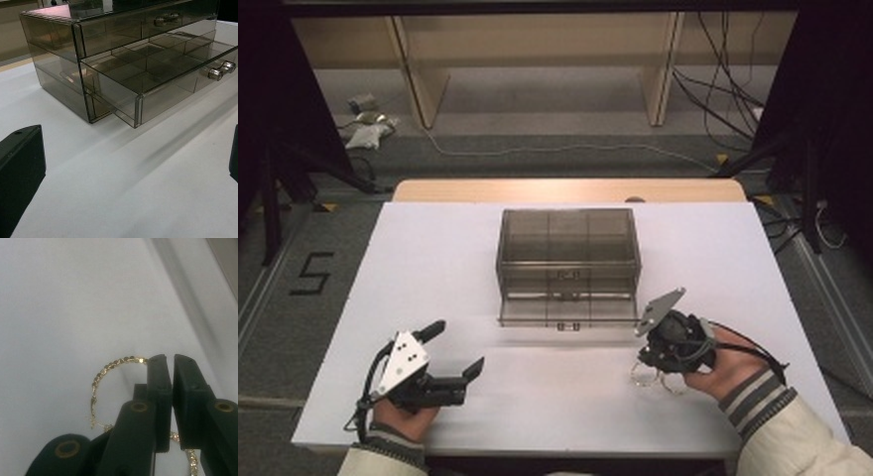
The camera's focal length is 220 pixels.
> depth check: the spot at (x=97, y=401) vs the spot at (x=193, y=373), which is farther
The spot at (x=97, y=401)
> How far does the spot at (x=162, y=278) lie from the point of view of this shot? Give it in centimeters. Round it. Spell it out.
Sixteen centimetres
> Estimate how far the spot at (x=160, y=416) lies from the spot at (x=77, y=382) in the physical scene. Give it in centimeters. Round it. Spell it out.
Nine centimetres
